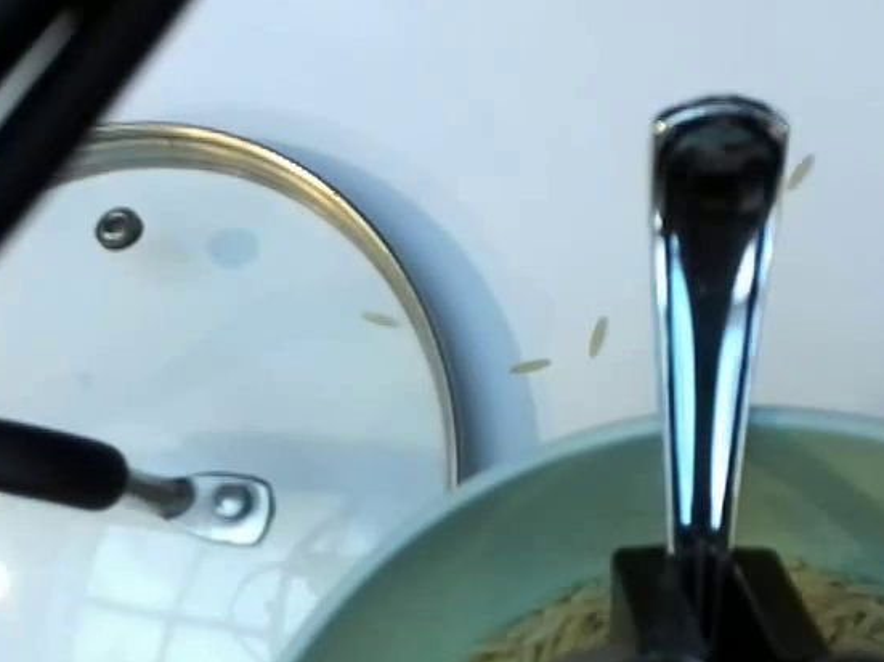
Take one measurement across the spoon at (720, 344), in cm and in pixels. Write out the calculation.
Actual size ≈ 5.9 cm
Opposite edges: (720, 96), (720, 539)
Apparent size = 539 - 96 = 443 px
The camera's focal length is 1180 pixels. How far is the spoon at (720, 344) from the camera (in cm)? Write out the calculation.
Distance = focal length * actual size / apparent size = 1180 * 5.9 / 443 = 15.7 cm
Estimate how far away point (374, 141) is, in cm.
26.3
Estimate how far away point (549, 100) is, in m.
0.255
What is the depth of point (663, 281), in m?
0.158
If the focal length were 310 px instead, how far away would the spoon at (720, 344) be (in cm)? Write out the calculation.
Distance = focal length * actual size / apparent size = 310 * 5.9 / 443 = 4.1 cm
